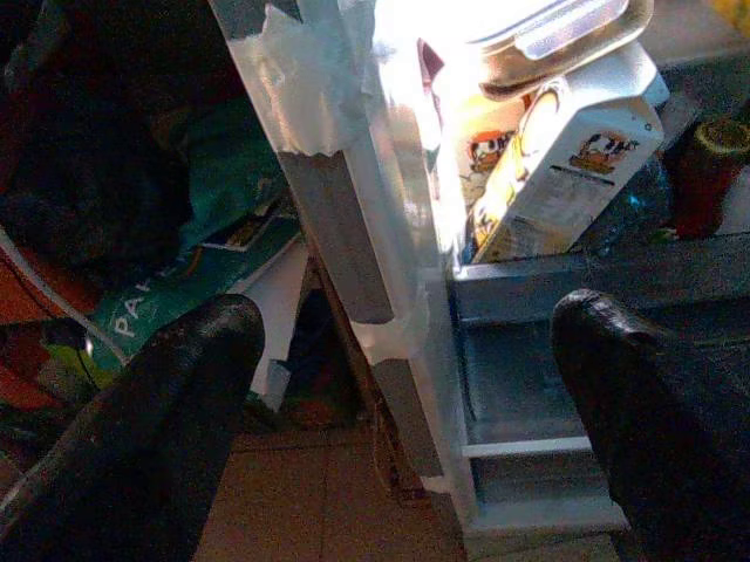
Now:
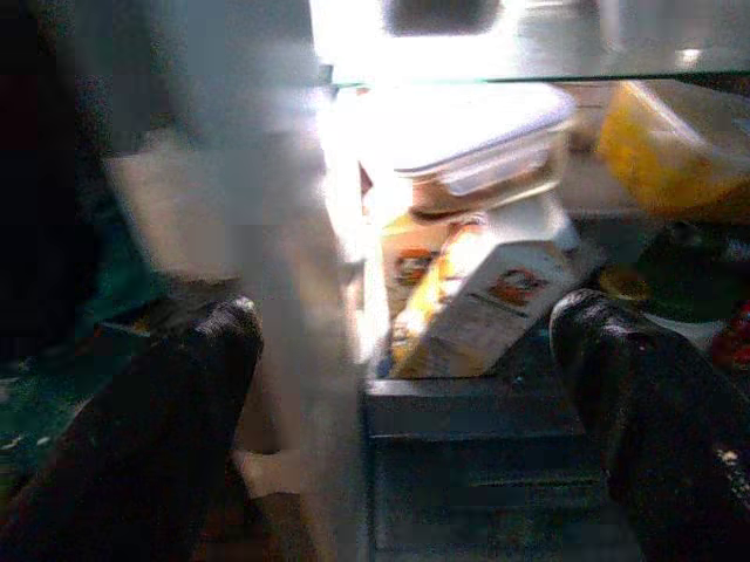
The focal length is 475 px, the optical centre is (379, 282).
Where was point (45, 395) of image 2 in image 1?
[167, 309]
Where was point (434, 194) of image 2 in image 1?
[507, 64]
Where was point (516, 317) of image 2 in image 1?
[601, 186]
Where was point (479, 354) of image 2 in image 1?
[563, 229]
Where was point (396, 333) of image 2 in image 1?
[476, 219]
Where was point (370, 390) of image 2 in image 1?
[458, 276]
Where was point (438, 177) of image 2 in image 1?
[512, 43]
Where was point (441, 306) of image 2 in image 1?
[520, 184]
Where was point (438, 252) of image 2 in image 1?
[513, 130]
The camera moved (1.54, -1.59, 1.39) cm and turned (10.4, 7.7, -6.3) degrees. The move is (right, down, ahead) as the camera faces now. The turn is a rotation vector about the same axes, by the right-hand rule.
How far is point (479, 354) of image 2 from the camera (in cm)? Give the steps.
Match in image 1: (563, 229)
Lens distortion: small
Without the rotation = (563, 229) rotated by (-10.4, -7.7, 6.3) degrees = (493, 332)
Parallax in y = 332 − 354 = -22 px
Pixels from centre = 332 − 282 = 50 px
Depth = (focal length × move down − pixels from centre × move ahead) ÷ parallax = (475 × (-1.59) − 50 × 1.39) ÷ (-22) = (-755.25 − 69.5) ÷ (-22) = -824.75 ÷ (-22) = 37.5 cm
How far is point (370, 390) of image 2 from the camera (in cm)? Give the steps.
Match in image 1: (458, 276)
Lens distortion: small
Without the rotation = (458, 276) rotated by (-10.4, -7.7, 6.3) degrees = (390, 368)
Parallax in y = 368 − 390 = -22 px
Pixels from centre = 368 − 282 = 86 px
Depth = (focal length × move down − pixels from centre × move ahead) ÷ parallax = (475 × (-1.59) − 86 × 1.39) ÷ (-22) = (-755.25 − 119.54) ÷ (-22) = -874.79 ÷ (-22) = 39.8 cm
